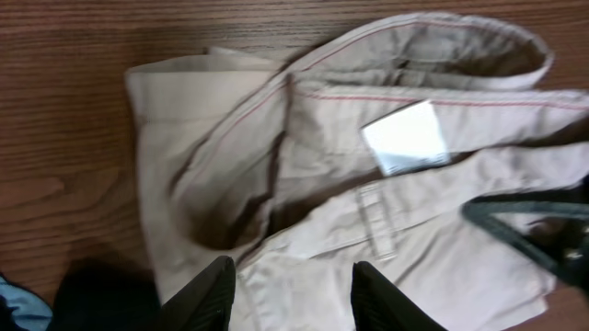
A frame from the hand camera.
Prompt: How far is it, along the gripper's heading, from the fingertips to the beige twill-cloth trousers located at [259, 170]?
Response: Roughly 13 cm.

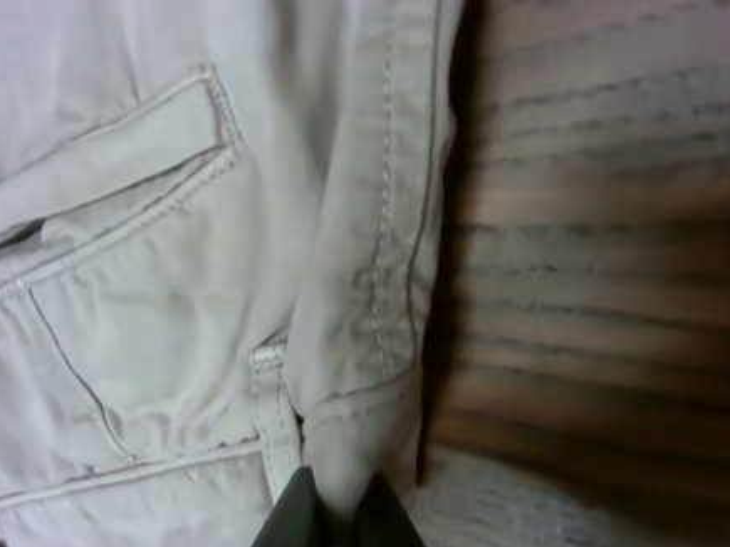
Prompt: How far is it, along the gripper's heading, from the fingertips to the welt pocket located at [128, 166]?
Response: Roughly 5 cm.

